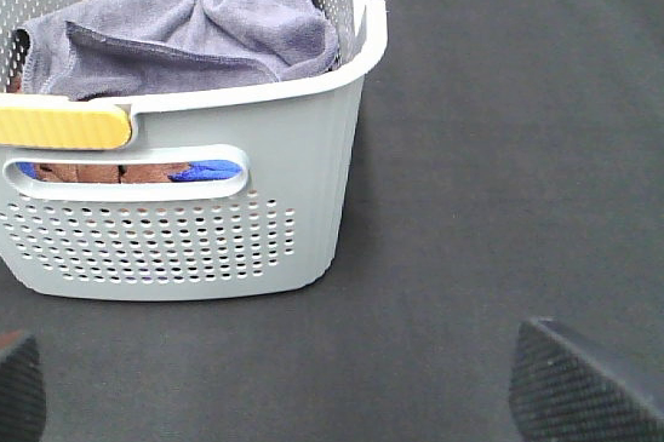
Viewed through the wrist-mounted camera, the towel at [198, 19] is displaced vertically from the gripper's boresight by 4 cm up.
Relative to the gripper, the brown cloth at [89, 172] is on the left.
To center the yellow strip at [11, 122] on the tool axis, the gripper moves 11 cm left and 1 cm up.
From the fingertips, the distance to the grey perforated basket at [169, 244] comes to 24 cm.
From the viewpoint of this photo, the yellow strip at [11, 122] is 27 cm away.
